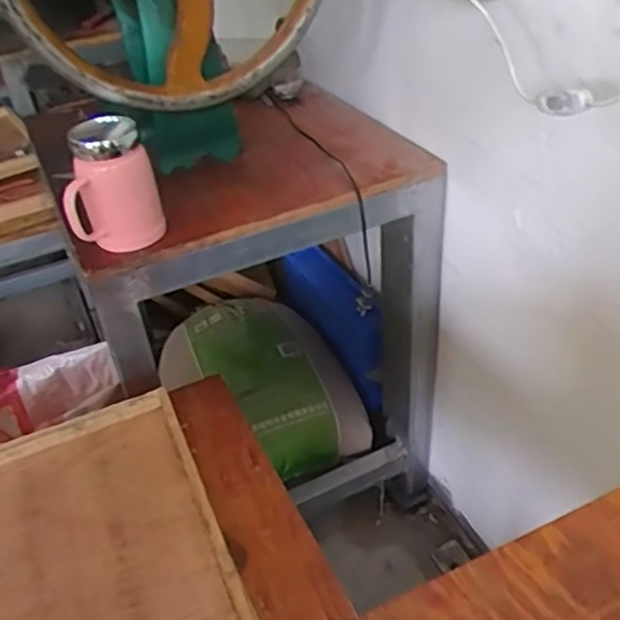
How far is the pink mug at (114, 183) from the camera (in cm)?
76.3
